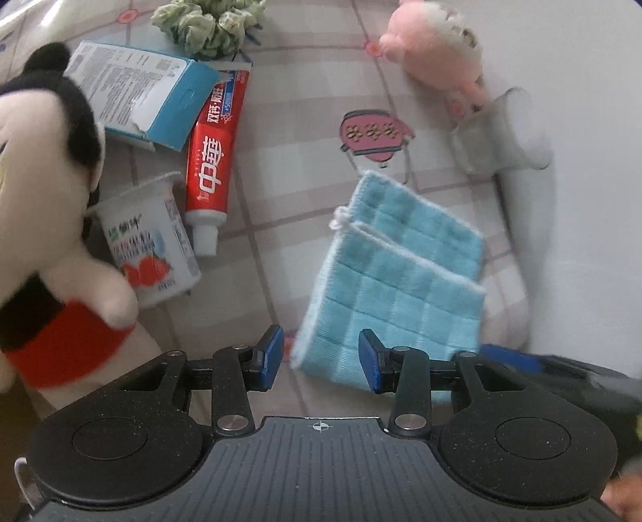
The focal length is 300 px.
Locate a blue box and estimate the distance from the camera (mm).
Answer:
(140, 96), 144 mm

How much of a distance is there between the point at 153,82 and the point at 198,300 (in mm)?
151

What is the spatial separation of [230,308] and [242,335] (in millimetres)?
19

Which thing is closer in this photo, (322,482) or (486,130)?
(322,482)

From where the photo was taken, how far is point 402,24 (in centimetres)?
18.1

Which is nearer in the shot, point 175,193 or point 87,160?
point 87,160

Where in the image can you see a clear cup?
(501, 133)

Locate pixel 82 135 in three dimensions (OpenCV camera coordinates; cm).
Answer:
(-11.0, -5.9, 9.6)

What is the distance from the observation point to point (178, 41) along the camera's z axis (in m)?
0.157

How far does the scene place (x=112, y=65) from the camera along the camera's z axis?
13.3 centimetres

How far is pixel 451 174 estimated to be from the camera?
25.2cm

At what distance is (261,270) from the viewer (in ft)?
0.660

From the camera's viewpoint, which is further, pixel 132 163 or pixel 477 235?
pixel 477 235

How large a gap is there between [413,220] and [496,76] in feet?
0.658

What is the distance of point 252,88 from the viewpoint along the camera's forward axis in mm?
190

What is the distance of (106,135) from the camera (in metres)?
0.145

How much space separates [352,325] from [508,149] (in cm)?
18.5

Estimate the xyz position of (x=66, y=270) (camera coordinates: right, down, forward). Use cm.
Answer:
(-12.0, 0.2, 10.3)

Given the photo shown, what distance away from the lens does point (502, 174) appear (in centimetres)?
27.0
